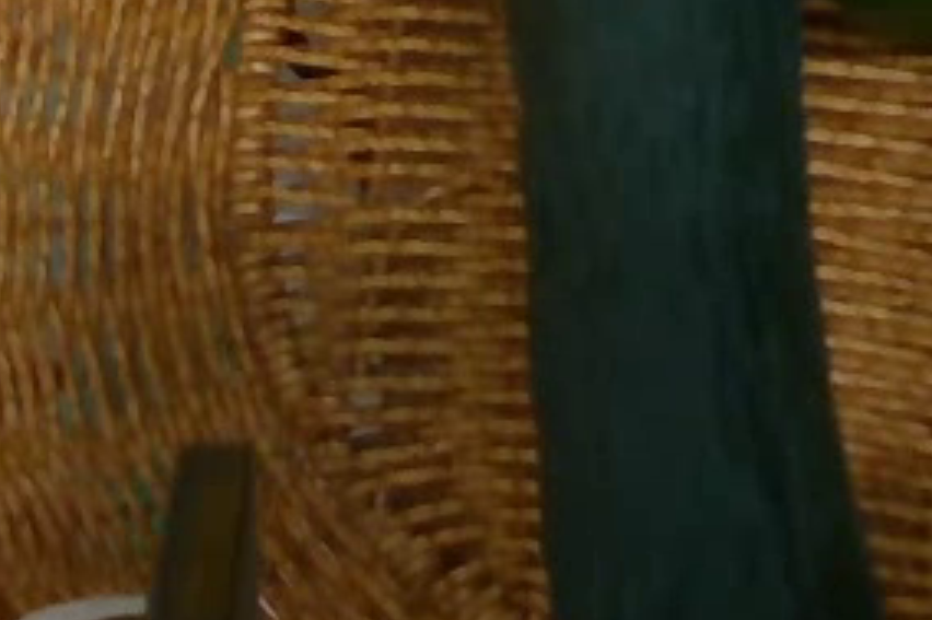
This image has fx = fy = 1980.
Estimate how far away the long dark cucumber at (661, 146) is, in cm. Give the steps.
Real size ≈ 3.2 cm
Edge pixels: (521, 164), (801, 129)
Size in pixels = √((801 − 521)² + (164 − 129)²) = 282 px
Depth = focal length × real size ÷ size in pixels = 1980 × 3.2 ÷ 282 = 22.5 cm
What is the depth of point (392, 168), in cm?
31.3
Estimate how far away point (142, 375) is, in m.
0.311
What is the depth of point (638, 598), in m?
0.207
